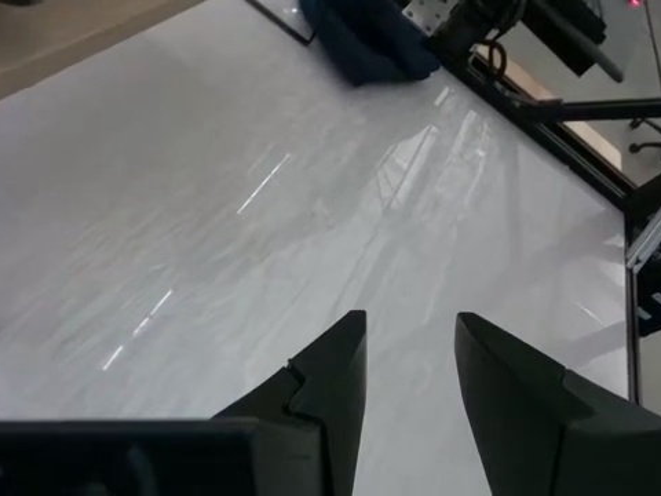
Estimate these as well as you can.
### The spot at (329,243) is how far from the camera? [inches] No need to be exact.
Roughly 15 inches

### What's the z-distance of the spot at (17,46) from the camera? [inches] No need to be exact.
Roughly 7 inches

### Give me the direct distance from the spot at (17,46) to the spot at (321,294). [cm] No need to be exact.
Roughly 24 centimetres

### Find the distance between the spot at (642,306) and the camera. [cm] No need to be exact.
Roughly 72 centimetres

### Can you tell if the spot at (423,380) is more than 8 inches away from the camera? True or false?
True

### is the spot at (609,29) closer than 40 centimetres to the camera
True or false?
False

